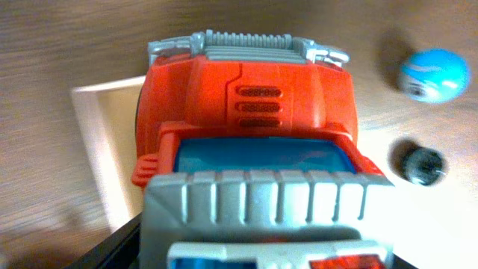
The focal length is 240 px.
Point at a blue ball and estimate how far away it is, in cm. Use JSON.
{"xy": [435, 73], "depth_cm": 26.3}
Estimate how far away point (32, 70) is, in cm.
24.9
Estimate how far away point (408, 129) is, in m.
0.322
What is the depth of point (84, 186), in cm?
27.1
